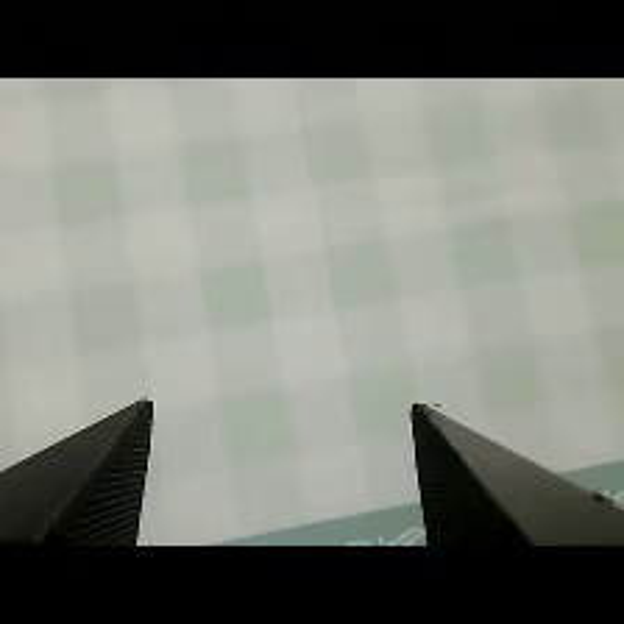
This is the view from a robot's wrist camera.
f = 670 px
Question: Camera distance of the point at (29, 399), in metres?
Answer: 0.374 metres

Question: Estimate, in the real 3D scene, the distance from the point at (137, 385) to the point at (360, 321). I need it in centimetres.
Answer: 13.4 centimetres

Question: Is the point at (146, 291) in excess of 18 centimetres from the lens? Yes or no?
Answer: Yes

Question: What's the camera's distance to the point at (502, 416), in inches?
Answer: 15.5 inches

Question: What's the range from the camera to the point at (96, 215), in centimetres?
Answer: 39.1 centimetres

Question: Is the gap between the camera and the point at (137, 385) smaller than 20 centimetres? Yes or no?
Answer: No

